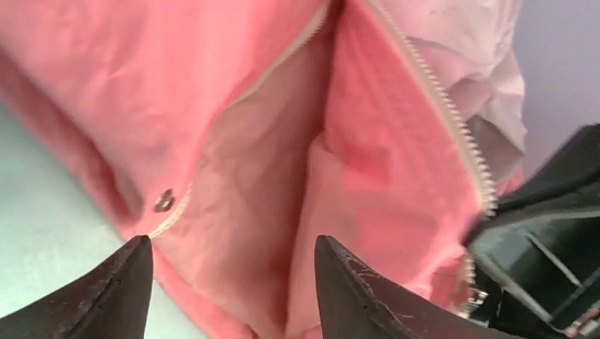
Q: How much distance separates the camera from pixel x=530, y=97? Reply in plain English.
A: Along the camera's viewing axis, pixel x=530, y=97 is 76 centimeters out.
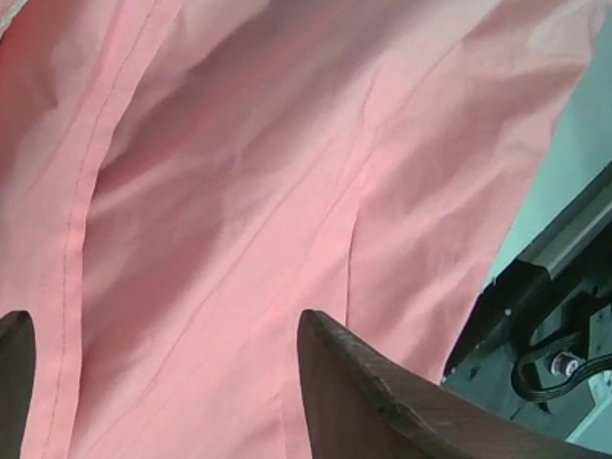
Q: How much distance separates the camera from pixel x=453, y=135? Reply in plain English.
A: Along the camera's viewing axis, pixel x=453, y=135 is 26 centimeters out.
